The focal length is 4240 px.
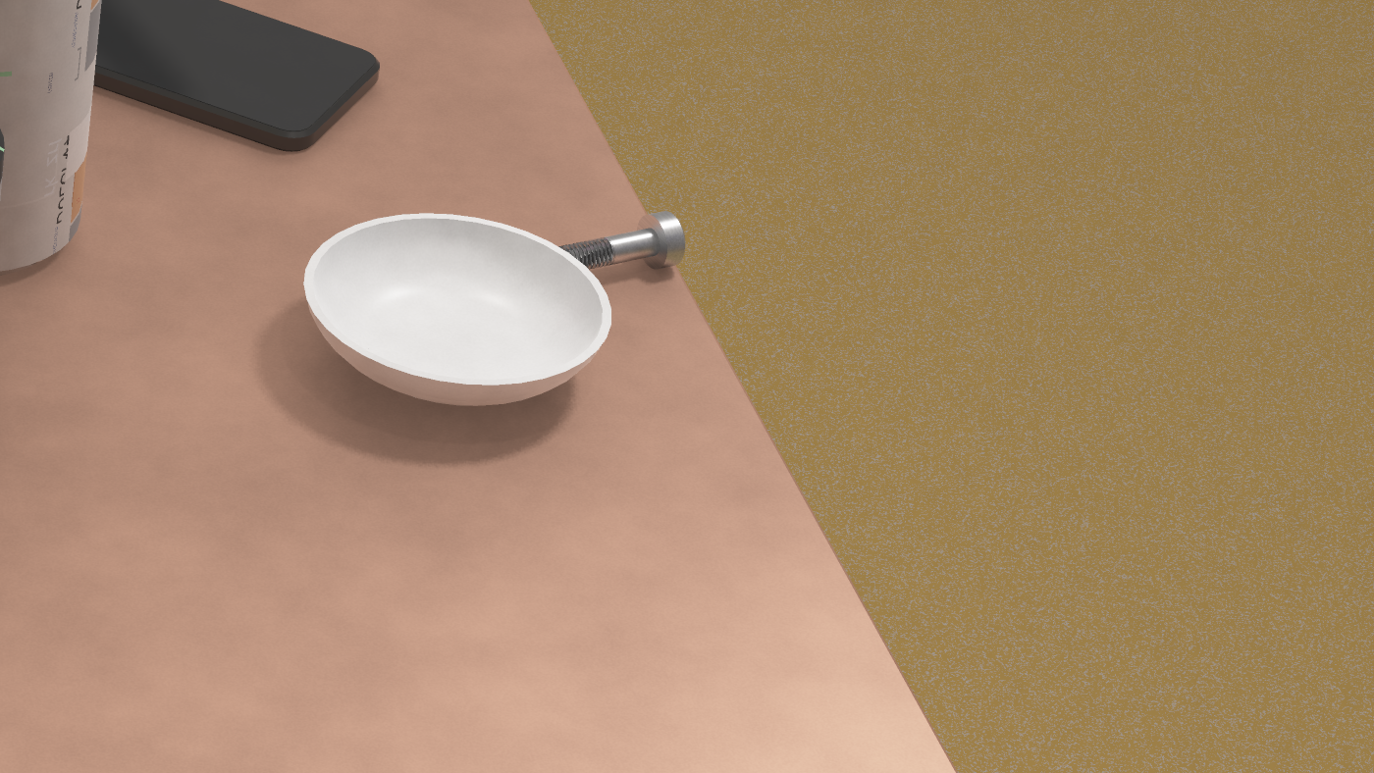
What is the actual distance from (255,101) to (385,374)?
185 millimetres

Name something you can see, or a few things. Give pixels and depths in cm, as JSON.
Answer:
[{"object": "bowl", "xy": [456, 307], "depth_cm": 140.2}]

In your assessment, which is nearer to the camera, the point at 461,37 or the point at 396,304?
the point at 396,304

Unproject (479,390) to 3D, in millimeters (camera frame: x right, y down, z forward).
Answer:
(-65, 1, 1333)

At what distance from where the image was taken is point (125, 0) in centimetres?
152.7

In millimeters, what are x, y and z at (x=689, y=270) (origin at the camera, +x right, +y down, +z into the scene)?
(2, -81, 2964)

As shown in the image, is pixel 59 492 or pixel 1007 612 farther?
pixel 1007 612

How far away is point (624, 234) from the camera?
1437mm

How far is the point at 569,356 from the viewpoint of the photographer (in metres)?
1.376

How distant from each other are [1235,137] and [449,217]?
1.911m

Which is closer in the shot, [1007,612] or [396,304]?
[396,304]

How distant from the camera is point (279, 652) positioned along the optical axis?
1.241 m

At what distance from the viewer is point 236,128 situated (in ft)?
4.838

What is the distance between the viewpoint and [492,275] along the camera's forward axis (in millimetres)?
1410

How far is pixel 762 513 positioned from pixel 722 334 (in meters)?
1.566

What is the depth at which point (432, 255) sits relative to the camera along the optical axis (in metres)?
1.409

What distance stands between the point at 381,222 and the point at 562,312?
6.7cm

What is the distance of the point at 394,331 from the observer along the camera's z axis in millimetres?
1384
